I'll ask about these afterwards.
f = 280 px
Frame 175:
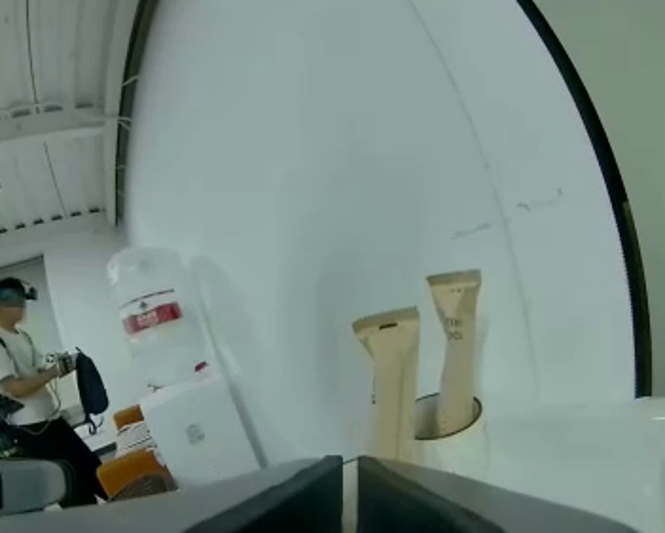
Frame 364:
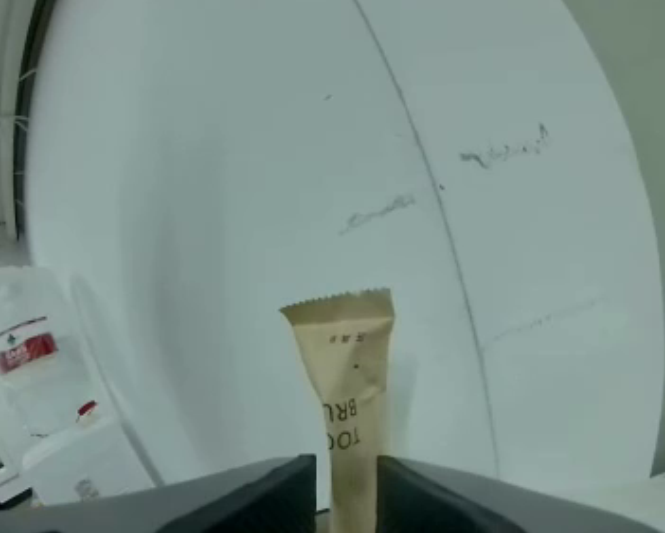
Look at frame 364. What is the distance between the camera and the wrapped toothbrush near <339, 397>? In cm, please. around 10.0 centimeters
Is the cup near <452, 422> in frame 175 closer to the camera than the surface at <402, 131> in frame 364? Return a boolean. false
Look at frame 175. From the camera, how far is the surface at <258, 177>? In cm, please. around 55.8 centimeters
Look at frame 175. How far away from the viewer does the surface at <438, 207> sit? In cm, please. around 29.6 centimeters
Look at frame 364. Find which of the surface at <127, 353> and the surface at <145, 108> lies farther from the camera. the surface at <127, 353>
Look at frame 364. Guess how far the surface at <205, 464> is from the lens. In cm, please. around 36.1 centimeters
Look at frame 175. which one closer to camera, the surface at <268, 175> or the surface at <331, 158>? the surface at <331, 158>
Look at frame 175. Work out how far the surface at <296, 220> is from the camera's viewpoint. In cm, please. around 48.6 centimeters
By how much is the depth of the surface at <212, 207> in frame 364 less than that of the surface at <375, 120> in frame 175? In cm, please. 10.5 centimeters
